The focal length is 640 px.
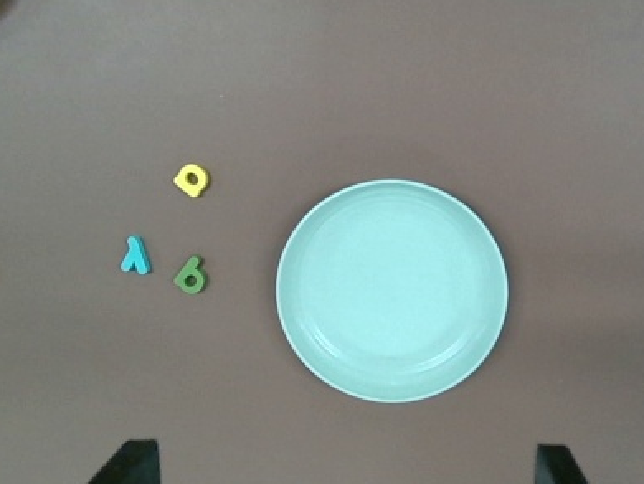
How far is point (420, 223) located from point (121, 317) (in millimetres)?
288

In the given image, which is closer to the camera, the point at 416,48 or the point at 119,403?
the point at 416,48

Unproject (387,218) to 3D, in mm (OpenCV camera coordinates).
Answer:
(57, -20, 552)

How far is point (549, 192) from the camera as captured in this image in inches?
20.92

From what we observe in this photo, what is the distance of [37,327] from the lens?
2.054ft

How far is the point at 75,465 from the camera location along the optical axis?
0.65 m

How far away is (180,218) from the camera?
1.914 feet

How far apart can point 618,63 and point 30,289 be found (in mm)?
557

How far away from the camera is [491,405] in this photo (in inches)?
22.83

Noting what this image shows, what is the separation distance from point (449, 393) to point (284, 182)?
0.24 meters

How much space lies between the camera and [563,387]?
566 mm

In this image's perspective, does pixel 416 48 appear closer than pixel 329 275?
Yes

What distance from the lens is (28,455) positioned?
65.7cm

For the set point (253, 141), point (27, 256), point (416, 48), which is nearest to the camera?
point (416, 48)

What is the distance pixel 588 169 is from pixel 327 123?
22.6 centimetres

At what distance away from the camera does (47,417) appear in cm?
64.6

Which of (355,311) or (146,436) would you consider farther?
(146,436)

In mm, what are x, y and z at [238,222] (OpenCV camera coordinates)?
(-72, -18, 577)

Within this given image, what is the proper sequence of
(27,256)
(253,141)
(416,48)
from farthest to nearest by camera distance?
(27,256) → (253,141) → (416,48)

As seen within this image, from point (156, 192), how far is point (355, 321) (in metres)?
0.21

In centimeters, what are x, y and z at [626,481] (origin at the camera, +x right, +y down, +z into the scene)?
(28.7, 22.7, 57.7)

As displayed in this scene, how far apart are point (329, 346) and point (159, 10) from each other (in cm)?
32.2

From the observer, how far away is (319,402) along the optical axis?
60.3 cm
